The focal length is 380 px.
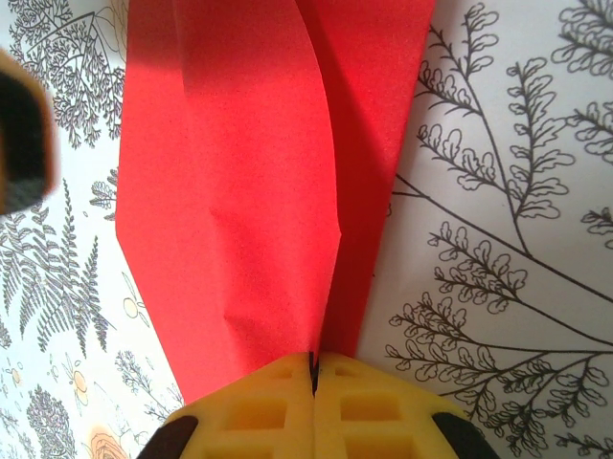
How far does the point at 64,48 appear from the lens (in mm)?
132

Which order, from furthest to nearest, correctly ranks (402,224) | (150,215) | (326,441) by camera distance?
(150,215) > (402,224) > (326,441)

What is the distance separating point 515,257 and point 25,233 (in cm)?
20.5

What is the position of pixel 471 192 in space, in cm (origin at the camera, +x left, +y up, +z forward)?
(-3.0, 0.7, 6.9)

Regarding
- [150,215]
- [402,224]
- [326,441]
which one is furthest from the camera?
[150,215]

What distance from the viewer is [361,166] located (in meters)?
0.075

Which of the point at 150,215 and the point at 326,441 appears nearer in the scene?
the point at 326,441

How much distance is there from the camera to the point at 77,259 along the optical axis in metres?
0.153

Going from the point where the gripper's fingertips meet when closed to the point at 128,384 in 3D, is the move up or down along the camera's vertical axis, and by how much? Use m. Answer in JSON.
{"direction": "down", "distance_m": 0.027}

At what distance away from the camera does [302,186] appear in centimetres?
8.3

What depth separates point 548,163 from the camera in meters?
0.062

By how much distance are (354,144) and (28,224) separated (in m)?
0.172

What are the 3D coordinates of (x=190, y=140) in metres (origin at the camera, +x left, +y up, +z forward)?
(0.033, 0.024, 0.102)

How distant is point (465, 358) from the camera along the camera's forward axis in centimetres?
7.5

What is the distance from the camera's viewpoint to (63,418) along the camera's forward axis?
0.190 meters

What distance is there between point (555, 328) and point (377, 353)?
36 millimetres

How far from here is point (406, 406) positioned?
6.7 cm

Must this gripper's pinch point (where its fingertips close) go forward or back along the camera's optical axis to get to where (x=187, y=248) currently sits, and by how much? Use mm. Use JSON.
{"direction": "forward", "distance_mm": 19}

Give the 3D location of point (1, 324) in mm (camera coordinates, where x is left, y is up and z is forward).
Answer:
(179, -56, 215)

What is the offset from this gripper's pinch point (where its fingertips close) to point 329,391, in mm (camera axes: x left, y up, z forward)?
(-3, 5, -23)

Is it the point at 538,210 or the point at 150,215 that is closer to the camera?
the point at 538,210

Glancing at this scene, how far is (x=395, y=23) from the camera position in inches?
2.69

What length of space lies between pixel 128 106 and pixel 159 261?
5.0 cm

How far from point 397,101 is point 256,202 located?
40 mm

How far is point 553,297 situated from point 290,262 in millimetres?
53

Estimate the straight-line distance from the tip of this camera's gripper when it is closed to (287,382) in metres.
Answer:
0.020
